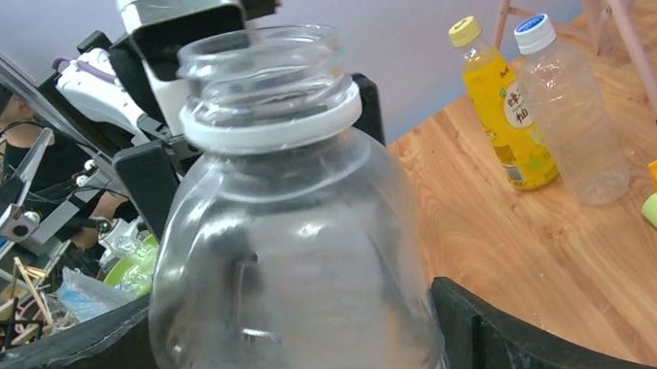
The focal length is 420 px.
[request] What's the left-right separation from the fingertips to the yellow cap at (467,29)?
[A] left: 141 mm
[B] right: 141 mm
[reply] B
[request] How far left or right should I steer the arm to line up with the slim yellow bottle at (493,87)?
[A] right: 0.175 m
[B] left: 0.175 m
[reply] A
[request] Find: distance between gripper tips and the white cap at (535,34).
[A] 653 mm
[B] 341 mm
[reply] B
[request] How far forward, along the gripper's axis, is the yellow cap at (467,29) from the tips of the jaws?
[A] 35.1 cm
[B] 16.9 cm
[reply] A
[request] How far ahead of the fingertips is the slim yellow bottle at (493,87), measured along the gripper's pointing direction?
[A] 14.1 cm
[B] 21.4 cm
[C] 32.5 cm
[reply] C
